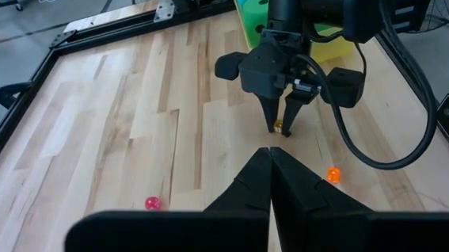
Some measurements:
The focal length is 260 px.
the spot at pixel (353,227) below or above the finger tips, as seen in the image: below
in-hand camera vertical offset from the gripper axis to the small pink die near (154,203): down 17.3cm
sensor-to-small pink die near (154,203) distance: 33.7cm
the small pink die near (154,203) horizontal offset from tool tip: left 13.4cm
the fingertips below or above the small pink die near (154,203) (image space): above
